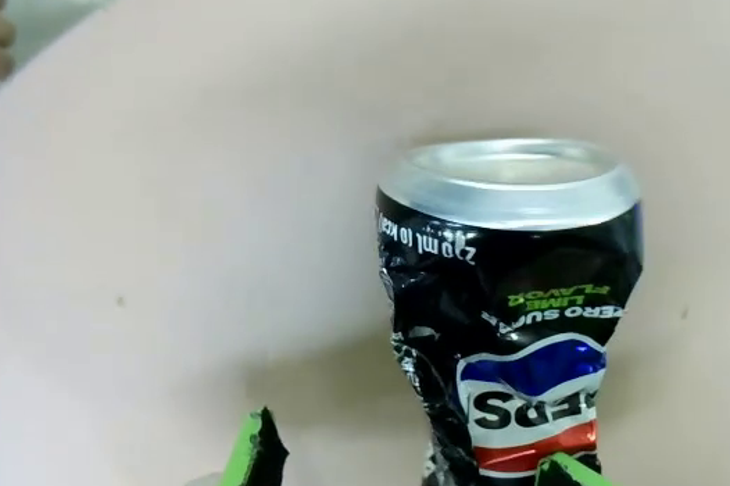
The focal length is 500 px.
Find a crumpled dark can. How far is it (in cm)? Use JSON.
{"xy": [514, 343], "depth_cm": 10.6}
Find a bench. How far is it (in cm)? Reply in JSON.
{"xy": [167, 233], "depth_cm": 14.2}
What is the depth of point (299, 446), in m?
0.159
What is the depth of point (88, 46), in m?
0.127
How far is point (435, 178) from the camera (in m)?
0.108
